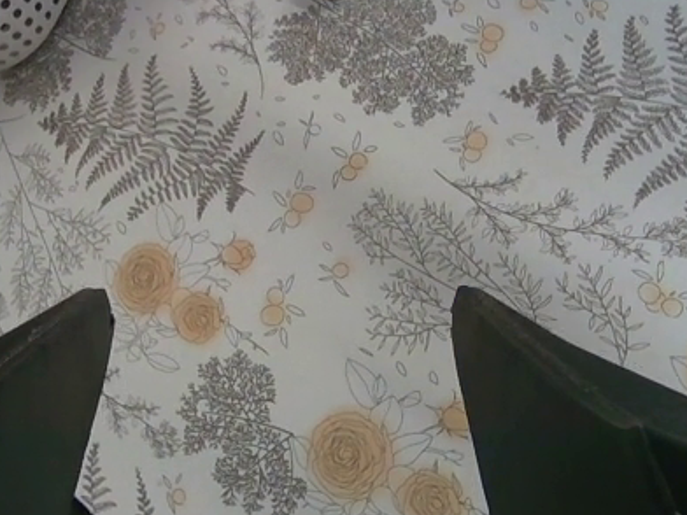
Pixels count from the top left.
How far does the table seen at (284, 333) lie from the point of view of this shot, in mm? No need to be exact.
352

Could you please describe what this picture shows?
The picture looks down on a pale surface printed with grey ferns, leafy sprigs and orange-toned flowers, with two dark gripper fingers at the lower left and right and part of a white item with dark dots at the top left.

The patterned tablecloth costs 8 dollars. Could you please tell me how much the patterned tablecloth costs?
The patterned tablecloth costs 8 dollars.

Using depth, how far is the spot at (141, 76) from the table seen at (284, 333), in mm? No need to be exact.
189

From this vantage point, how far off is the spot at (587, 123), in mm? No need to be exact.
336

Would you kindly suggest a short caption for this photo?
A gripper hovers over a botanical-patterned surface.

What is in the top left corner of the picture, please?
A white object with dark dots

